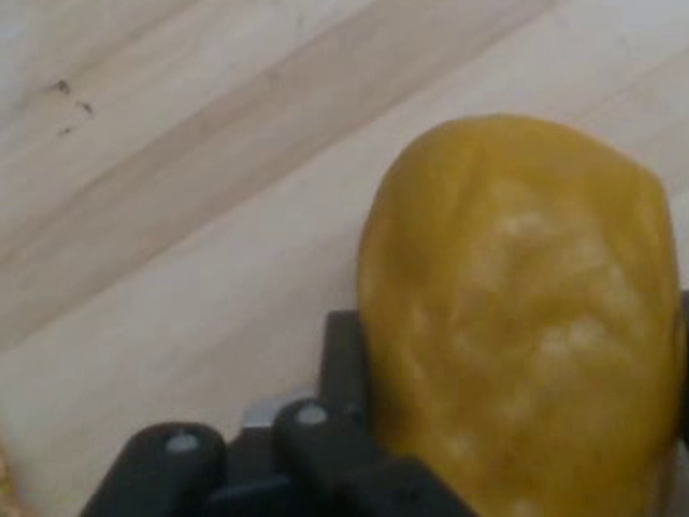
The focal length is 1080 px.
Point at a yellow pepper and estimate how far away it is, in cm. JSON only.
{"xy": [519, 293], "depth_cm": 16.0}
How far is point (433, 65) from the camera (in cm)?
24.0
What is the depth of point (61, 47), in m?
0.26
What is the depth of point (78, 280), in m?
0.25
